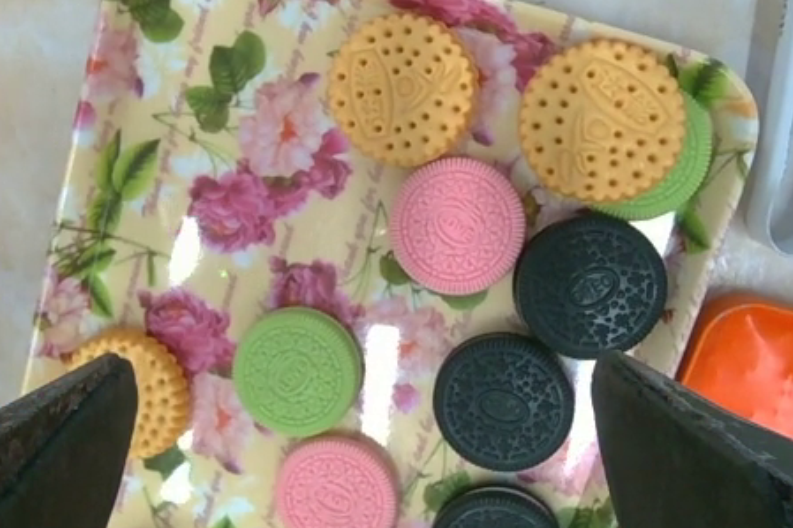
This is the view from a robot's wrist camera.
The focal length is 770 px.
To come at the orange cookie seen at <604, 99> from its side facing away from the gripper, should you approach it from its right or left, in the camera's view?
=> right
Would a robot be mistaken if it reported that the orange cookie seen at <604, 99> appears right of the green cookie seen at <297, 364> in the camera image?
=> no
